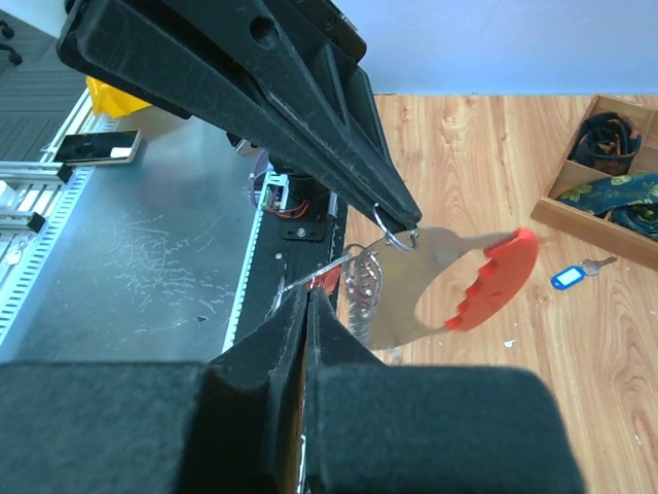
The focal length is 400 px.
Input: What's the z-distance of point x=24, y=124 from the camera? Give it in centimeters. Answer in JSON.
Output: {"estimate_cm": 218.1}
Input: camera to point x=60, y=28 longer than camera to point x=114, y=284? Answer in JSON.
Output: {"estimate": false}
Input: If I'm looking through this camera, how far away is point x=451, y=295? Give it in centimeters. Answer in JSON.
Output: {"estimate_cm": 55.1}
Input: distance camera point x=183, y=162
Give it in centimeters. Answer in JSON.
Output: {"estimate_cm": 73.5}
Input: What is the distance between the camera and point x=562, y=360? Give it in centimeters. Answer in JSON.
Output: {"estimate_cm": 49.3}
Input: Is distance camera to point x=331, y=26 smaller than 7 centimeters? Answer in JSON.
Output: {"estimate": false}
